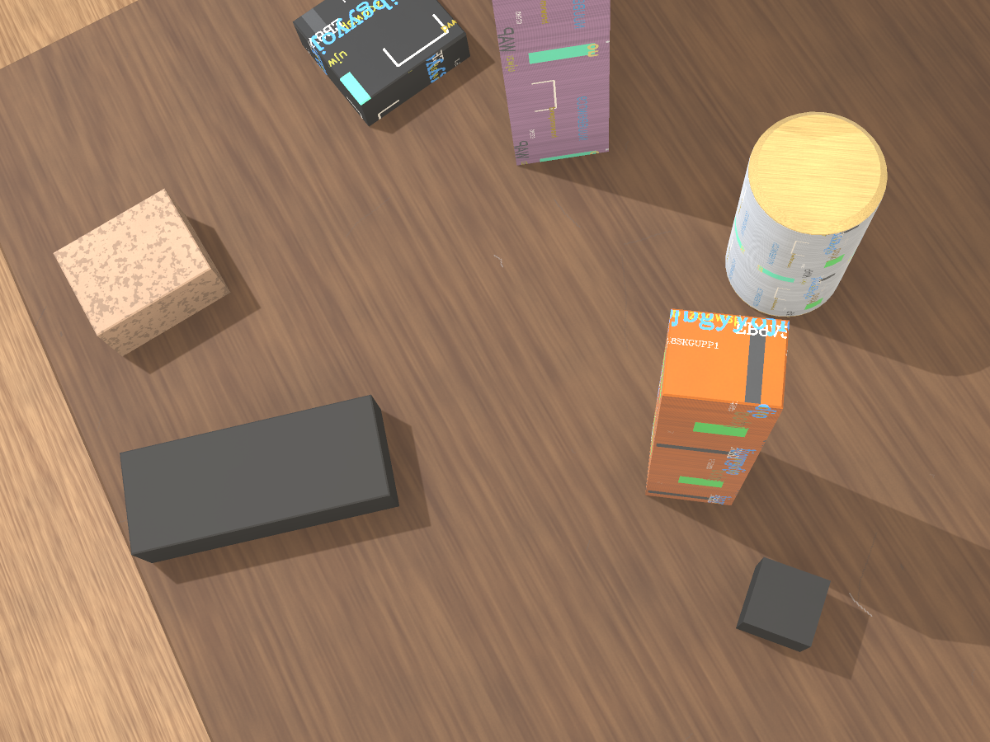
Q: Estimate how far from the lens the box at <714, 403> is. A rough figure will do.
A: approx. 18 inches
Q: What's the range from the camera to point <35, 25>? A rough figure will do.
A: approx. 64 inches
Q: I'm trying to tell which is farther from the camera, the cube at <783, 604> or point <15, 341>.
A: point <15, 341>
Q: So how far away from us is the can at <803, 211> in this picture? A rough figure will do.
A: approx. 22 inches
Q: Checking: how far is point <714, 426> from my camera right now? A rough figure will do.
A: approx. 19 inches
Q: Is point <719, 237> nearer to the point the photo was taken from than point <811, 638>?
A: no
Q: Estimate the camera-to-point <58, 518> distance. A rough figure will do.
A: approx. 55 inches
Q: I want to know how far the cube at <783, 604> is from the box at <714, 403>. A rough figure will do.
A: approx. 7 inches
